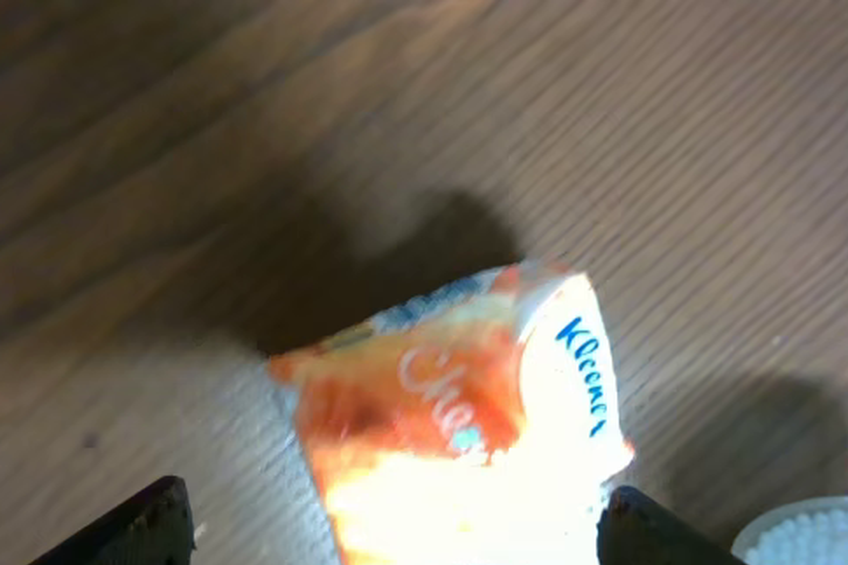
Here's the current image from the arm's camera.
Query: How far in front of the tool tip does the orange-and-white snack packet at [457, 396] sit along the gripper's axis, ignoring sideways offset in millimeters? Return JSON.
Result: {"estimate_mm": 24}
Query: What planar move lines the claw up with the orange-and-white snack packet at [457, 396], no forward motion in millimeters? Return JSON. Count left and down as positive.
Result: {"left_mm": -12, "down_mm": -8}
